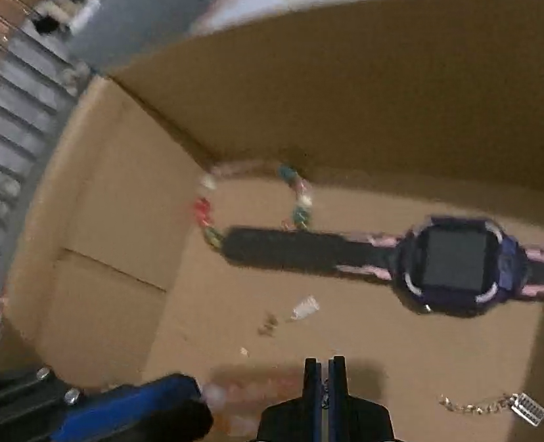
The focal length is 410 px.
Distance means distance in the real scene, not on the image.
| pixel (20, 64) distance from pixel (259, 62) | 99.1 inches |
| depth at pixel (20, 64) | 77.0 inches |
| pixel (2, 131) / pixel (47, 102) distance | 13.2 inches |
| pixel (47, 102) vs pixel (329, 401) nearer | pixel (329, 401) |
| viewer distance to pixel (259, 62) | 6.6 inches |
